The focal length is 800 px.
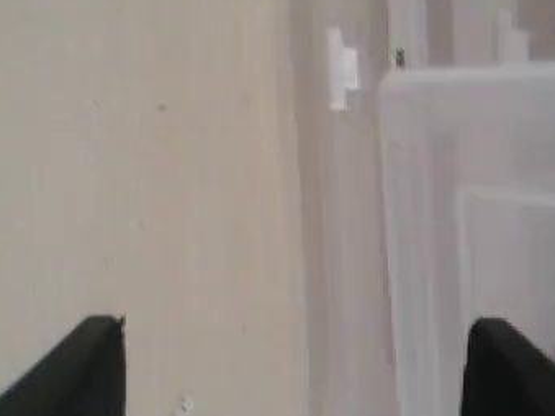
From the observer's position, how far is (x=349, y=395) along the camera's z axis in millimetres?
354

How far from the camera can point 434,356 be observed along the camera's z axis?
0.355 meters

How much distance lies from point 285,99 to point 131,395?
4.93 inches

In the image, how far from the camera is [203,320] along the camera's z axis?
30.5 centimetres

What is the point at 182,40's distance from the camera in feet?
0.954

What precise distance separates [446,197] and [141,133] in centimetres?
13.5

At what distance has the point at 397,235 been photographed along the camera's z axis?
34.6 centimetres

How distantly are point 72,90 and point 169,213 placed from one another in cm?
5.6

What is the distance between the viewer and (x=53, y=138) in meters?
0.263

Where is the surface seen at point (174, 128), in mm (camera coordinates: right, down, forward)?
(-37, -29, 291)

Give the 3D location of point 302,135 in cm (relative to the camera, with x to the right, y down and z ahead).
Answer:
(1.0, -3.0, 32.7)

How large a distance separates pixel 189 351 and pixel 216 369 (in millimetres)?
15

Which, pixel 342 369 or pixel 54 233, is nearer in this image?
pixel 54 233

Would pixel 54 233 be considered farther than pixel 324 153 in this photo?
No

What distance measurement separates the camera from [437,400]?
14.09 inches

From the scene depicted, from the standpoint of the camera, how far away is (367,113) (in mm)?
339

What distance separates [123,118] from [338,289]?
12.2 centimetres

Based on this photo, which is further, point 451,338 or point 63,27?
point 451,338

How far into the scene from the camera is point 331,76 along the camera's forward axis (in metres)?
0.331

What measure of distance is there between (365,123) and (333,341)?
0.307 feet

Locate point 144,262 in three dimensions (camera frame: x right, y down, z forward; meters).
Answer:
(-0.046, 0.019, 0.287)
